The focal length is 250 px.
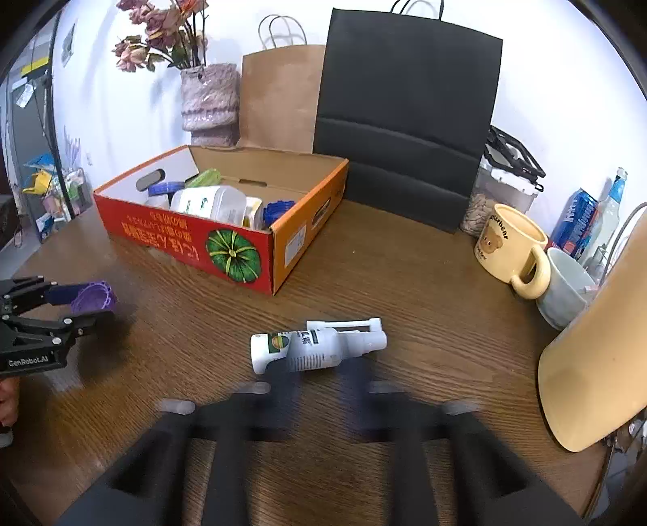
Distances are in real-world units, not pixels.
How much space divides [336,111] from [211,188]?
0.23m

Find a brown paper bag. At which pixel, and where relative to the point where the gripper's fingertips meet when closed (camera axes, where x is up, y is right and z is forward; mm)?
(279, 97), offset (351, -74, 228)

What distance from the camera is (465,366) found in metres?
0.17

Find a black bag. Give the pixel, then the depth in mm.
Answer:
(404, 121), 278 mm

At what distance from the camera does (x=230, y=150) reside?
372 mm

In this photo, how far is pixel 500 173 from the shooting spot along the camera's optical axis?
25.3 cm

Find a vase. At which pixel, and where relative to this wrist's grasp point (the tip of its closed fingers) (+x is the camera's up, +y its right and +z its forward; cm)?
(208, 101), offset (37.2, -21.8, 23.2)

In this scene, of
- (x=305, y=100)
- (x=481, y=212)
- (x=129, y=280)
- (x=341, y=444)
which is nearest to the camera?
(x=341, y=444)

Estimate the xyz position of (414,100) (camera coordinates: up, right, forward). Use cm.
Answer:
(23.0, 12.5, 25.4)

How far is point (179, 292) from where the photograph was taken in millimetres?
210

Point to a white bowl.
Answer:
(566,287)

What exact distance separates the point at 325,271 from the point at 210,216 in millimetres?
123

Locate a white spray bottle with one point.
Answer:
[320, 348]

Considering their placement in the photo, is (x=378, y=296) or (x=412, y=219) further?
(x=412, y=219)

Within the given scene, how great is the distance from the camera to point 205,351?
0.558ft

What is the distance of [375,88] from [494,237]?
0.832 feet

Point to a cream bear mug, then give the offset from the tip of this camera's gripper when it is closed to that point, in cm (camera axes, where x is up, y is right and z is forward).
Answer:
(510, 243), offset (7.4, 23.0, 10.7)

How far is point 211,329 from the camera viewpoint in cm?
18.6

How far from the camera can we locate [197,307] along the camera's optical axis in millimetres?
200

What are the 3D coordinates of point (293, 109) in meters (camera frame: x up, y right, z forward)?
(0.284, -0.047, 0.360)

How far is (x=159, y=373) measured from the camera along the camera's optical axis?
149 millimetres

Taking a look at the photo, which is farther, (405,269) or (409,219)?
(409,219)

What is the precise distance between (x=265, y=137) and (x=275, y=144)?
29 millimetres
